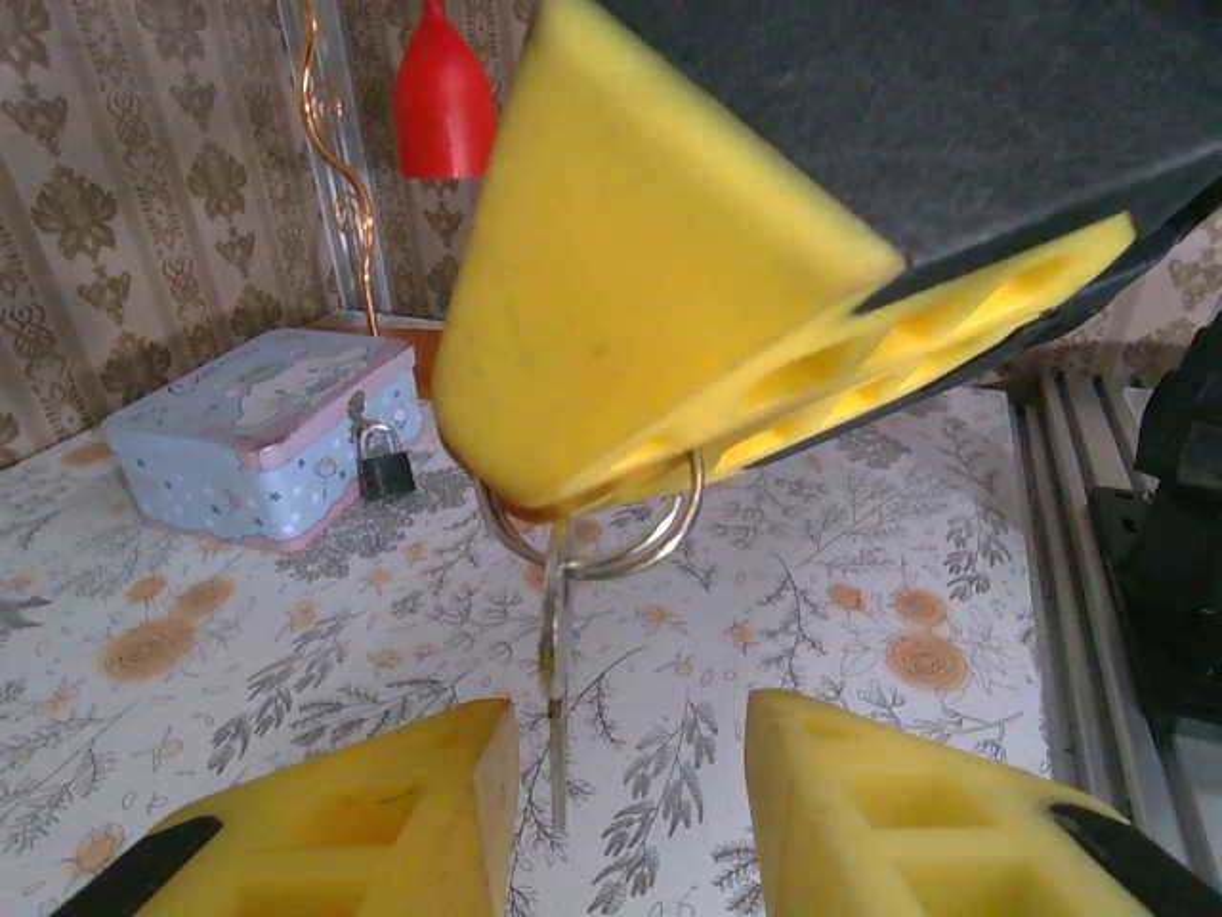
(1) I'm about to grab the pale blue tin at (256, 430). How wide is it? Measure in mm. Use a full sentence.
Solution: The pale blue tin at (256, 430) is approximately 199 millimetres in width.
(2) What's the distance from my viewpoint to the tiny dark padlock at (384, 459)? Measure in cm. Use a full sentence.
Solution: From the viewpoint of this photo, the tiny dark padlock at (384, 459) is 49.8 centimetres away.
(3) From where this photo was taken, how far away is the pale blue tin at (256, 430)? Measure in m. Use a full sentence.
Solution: The pale blue tin at (256, 430) appears at a camera distance of 0.438 metres.
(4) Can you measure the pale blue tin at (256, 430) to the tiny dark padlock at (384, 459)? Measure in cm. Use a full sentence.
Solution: As the crow flies, the pale blue tin at (256, 430) to the tiny dark padlock at (384, 459) is 8.5 centimetres.
